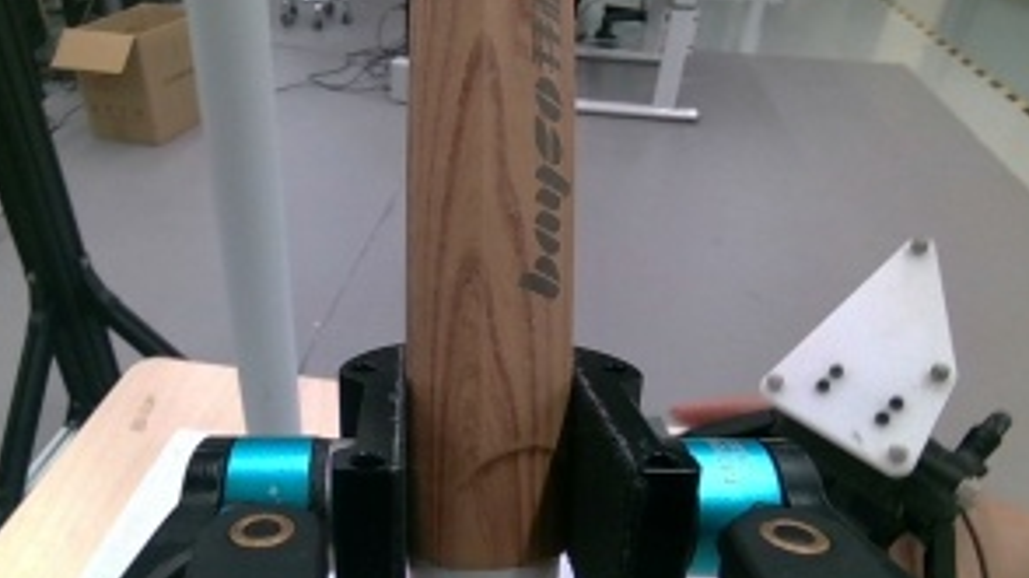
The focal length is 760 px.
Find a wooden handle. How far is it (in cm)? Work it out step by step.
Position in the image: (488, 352)
Edges: (411, 262), (572, 262)
Span in the image = 572 - 411 = 161 px
Real span ≈ 1.9 cm
Distance from the camera = focal length * real span / span in the image = 760 * 1.9 / 161 = 9.0 cm
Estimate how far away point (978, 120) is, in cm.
278.2
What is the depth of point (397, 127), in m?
2.613
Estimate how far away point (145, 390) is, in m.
0.646
